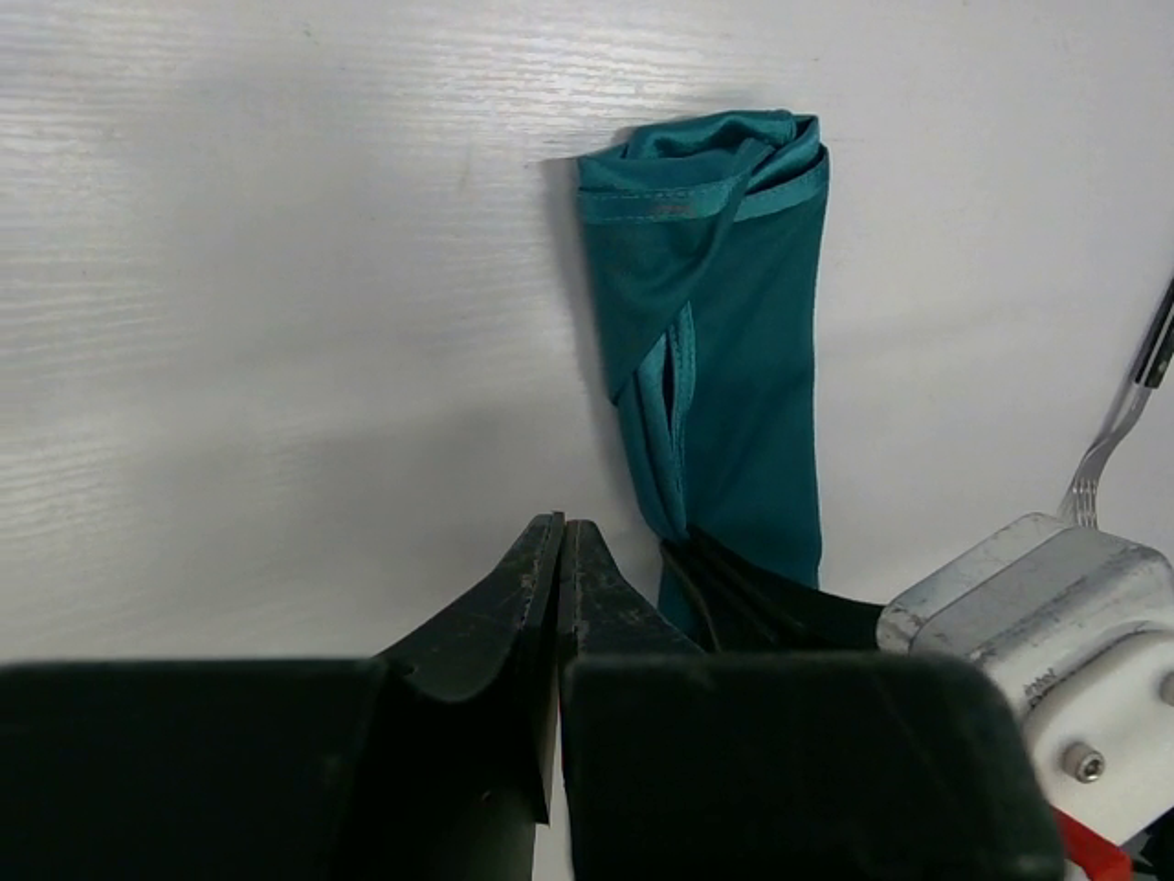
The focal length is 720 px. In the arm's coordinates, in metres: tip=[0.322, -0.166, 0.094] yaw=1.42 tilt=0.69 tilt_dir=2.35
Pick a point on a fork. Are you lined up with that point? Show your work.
Fork: pixel (1077, 509)
Going straight down, the gripper lands at: (452, 418)
Gap right in the picture ≈ 0.363 m
Gap up in the picture ≈ -0.112 m
Picture right, in the arm's axes = (cos(yaw), sin(yaw)) = (cos(1.42), sin(1.42)) = (0.150, 0.989)
Picture up, in the arm's axes = (-sin(yaw), cos(yaw)) = (-0.989, 0.150)
Move = gap right * picture right + gap up * picture up = 0.363 * (0.150, 0.989) + (-0.112) * (-0.989, 0.150) = (0.165, 0.342) m
New position = tip + move = (0.322, -0.166) + (0.165, 0.342) = (0.487, 0.176) m
Distance to move = sqrt(0.165^2 + 0.342^2) = 0.380 m
Lined up (within 0.02 m)? 0.380 >= 0.02, so no
